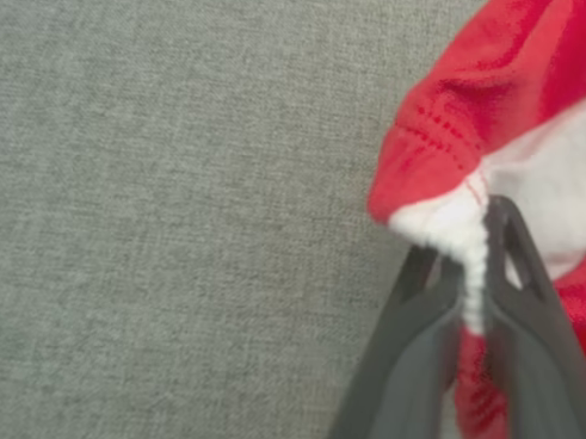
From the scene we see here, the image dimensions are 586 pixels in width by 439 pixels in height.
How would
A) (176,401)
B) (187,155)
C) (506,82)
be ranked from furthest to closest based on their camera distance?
(187,155) → (176,401) → (506,82)

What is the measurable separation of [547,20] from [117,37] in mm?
128

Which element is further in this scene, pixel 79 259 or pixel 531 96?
pixel 79 259

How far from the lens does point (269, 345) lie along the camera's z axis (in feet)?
0.473

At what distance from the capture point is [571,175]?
0.094 metres

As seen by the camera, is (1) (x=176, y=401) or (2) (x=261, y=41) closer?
(1) (x=176, y=401)

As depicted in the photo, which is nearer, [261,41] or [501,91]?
[501,91]

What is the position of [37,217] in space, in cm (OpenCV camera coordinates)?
(-5.9, -0.1, 16.0)

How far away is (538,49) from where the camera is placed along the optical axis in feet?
0.308

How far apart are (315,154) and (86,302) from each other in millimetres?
64

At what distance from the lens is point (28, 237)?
15.9 cm

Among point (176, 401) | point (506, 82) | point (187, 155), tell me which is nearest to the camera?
point (506, 82)

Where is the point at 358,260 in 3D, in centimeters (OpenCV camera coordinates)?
(1.7, 1.0, 14.9)

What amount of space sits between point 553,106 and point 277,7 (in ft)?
0.358

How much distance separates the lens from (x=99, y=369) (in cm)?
14.6

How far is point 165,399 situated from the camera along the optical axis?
0.142m

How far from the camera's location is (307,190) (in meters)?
0.158

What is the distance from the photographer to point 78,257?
156mm

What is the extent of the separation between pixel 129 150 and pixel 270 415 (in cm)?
7.7

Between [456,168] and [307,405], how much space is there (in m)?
0.071

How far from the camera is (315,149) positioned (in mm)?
162

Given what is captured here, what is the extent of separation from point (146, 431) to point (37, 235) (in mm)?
54

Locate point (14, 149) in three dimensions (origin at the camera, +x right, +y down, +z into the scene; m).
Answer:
(-0.068, -0.018, 0.168)
